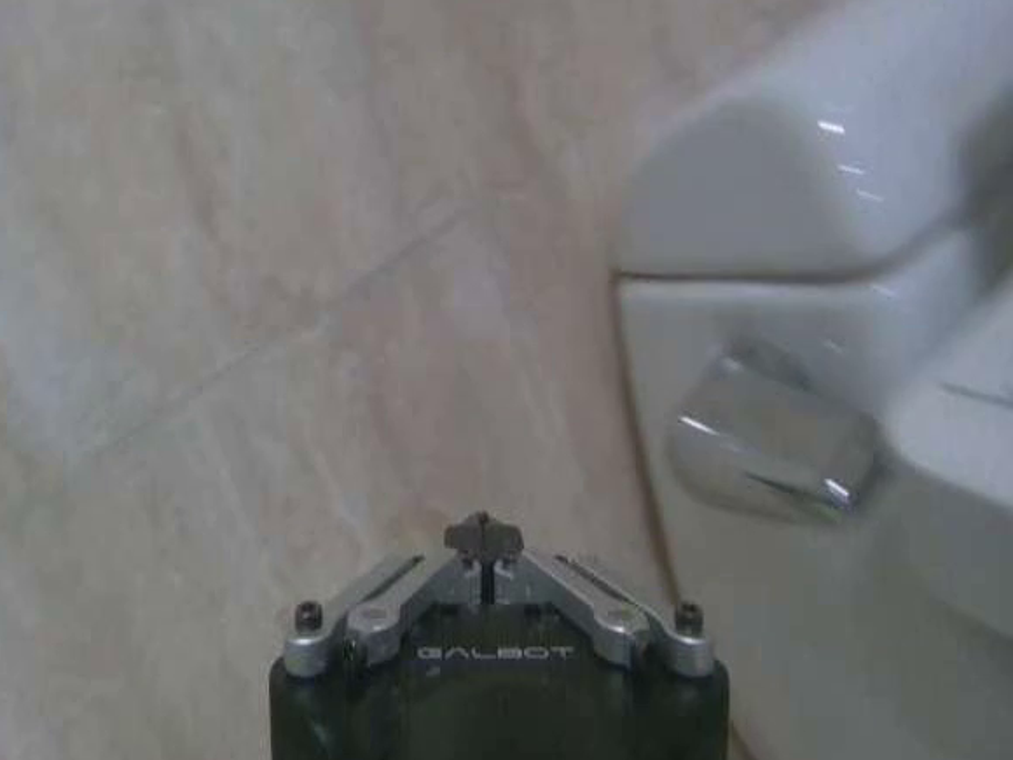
What depth would a depth sensor at the camera report for the flush lever?
Answer: 20.4 cm
How long is the flush lever in actual size?
Answer: 7.1 cm
